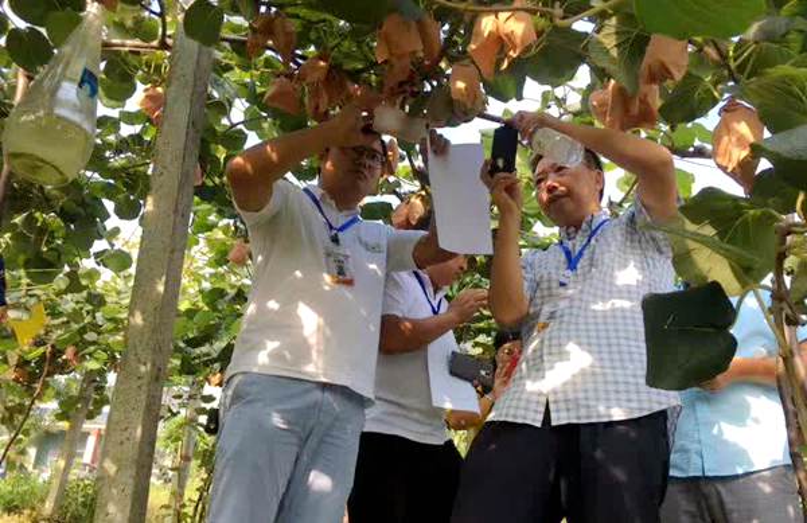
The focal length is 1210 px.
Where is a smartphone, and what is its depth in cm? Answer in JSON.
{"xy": [503, 149], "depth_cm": 313.7}
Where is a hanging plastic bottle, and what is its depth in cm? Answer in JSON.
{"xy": [557, 147], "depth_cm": 313.1}
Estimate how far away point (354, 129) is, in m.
2.81
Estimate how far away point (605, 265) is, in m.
3.09
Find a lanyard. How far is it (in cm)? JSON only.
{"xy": [581, 252], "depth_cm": 316.5}
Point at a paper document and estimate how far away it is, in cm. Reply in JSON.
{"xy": [462, 200], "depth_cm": 304.9}
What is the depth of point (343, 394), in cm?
307.7
